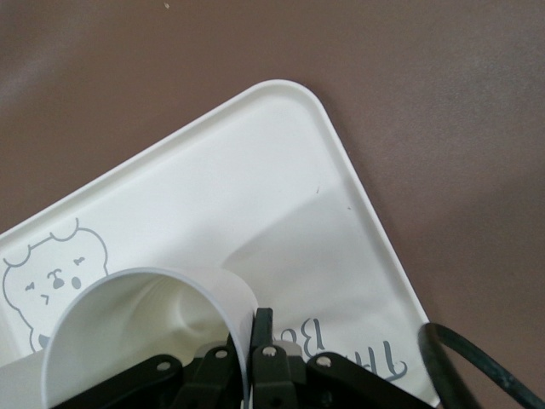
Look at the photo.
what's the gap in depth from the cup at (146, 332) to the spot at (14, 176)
Approximately 3.3 inches.
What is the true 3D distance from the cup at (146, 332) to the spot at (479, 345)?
Approximately 7.6 inches.
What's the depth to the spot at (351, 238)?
Approximately 8.2 inches.
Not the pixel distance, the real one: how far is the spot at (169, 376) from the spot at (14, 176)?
Approximately 9.7 inches.
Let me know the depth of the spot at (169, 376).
Approximately 4.1 inches.
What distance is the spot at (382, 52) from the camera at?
Approximately 8.0 inches.
